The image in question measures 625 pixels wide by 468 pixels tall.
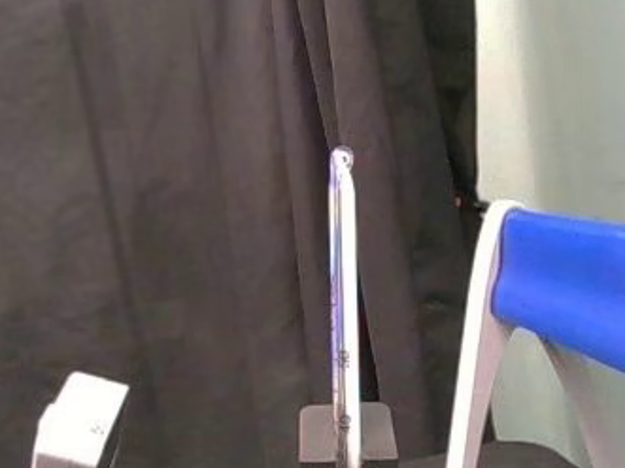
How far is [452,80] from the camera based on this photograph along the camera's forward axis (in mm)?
1118

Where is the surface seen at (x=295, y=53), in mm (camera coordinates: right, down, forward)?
(-23, -246, 993)

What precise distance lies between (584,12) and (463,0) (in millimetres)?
189

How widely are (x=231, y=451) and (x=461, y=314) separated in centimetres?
47.9

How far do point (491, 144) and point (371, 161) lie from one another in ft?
1.804

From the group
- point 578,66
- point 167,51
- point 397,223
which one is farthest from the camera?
point 167,51

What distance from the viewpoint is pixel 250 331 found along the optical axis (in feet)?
3.756

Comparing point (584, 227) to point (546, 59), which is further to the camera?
point (546, 59)

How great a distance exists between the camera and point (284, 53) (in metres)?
1.003

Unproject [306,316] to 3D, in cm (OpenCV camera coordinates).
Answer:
(-0.8, 10.9, 102.3)

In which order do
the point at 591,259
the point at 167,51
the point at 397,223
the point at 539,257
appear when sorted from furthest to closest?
the point at 167,51
the point at 397,223
the point at 539,257
the point at 591,259

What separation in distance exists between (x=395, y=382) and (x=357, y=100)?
0.339m

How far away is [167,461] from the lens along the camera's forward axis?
1204mm

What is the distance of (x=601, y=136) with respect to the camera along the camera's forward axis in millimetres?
1022

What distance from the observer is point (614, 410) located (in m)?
1.107

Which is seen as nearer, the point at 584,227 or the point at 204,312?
the point at 584,227

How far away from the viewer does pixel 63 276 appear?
1.174 meters

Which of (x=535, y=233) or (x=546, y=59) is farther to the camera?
(x=546, y=59)

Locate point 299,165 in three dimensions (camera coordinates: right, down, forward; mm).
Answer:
(-18, -94, 1002)

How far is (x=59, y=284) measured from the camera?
117.5cm

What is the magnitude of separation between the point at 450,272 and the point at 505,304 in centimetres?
43.7

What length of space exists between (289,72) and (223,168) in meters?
0.220

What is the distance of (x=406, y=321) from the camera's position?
2.925ft
